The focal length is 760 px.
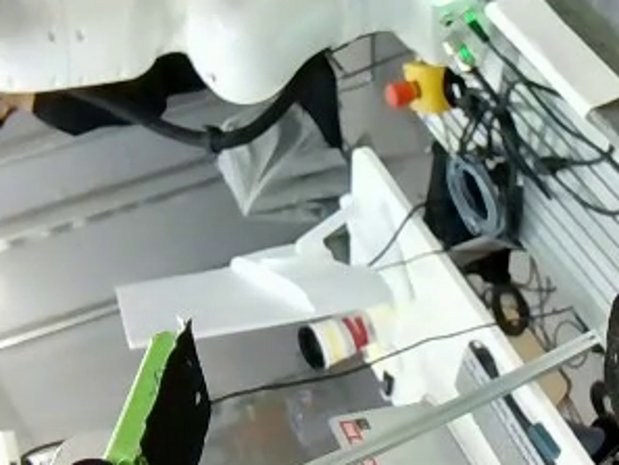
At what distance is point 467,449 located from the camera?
122.1 cm

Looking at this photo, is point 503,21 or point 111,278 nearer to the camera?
point 503,21

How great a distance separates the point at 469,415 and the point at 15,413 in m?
2.476

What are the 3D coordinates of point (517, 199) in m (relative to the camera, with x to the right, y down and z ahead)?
(0.289, -0.044, 1.029)

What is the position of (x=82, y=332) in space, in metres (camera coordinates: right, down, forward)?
(-1.042, 0.469, 3.377)

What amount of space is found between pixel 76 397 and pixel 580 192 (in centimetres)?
275.8

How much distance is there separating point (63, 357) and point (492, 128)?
274.6 cm

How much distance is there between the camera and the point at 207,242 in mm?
3769

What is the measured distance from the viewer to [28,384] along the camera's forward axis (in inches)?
124.91

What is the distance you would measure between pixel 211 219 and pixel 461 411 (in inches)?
119.52

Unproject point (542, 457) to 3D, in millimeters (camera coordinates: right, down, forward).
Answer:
(319, 320, 999)

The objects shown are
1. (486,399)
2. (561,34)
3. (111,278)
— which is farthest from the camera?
(111,278)

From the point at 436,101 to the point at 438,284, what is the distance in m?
0.282

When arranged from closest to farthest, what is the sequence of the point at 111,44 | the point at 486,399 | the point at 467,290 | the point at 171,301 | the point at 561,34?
1. the point at 561,34
2. the point at 111,44
3. the point at 486,399
4. the point at 467,290
5. the point at 171,301

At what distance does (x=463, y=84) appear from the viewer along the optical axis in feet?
3.390

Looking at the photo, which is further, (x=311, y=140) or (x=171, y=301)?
(x=311, y=140)

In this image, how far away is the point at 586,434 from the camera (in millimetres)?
960

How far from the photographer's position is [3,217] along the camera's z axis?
371.8 cm

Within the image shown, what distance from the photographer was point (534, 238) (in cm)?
103.4

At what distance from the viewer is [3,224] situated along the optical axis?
369.4 centimetres

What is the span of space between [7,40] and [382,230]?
72.3 centimetres

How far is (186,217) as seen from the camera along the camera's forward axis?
152.10 inches

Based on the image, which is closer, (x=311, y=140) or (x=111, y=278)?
(x=311, y=140)
